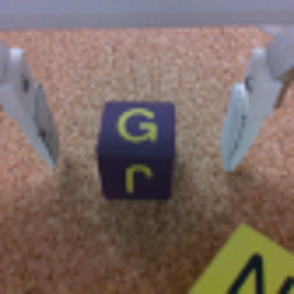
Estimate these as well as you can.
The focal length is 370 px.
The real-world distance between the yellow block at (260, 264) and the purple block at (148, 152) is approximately 58 mm.
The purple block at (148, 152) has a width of 29 mm.
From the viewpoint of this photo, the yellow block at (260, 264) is 115 mm away.
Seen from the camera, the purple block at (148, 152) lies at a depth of 145 mm.
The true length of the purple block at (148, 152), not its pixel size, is 43 mm.
